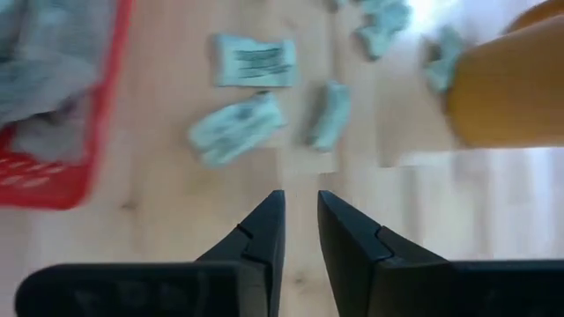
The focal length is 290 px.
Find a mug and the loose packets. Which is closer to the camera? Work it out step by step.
Mug: at (510, 84), depth ≈ 21.2 cm
Loose packets: at (235, 128), depth ≈ 17.2 cm
Comparison: 17.2 < 21.2
Closer to the camera: loose packets
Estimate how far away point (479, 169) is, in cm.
28.4
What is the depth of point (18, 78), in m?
0.12
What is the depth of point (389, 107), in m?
0.24
